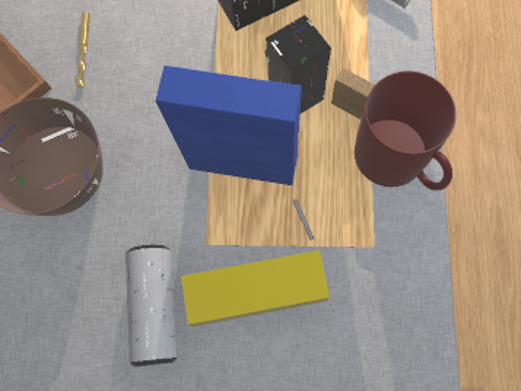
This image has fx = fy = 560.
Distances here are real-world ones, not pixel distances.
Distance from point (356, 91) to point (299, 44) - 10 centimetres
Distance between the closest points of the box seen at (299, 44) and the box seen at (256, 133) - 5 centimetres
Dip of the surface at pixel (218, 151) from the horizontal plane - 90°
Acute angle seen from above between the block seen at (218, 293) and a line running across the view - 10°
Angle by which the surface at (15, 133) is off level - 77°
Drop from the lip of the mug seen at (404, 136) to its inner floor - 12 centimetres
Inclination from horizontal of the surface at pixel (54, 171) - 0°
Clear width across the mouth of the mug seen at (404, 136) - 9 centimetres
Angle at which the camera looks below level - 73°
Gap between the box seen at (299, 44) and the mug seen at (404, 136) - 6 centimetres
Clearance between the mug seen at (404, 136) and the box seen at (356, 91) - 1 centimetre
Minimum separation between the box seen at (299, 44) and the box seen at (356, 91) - 1 centimetre
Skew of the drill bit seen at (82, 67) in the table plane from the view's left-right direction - 89°
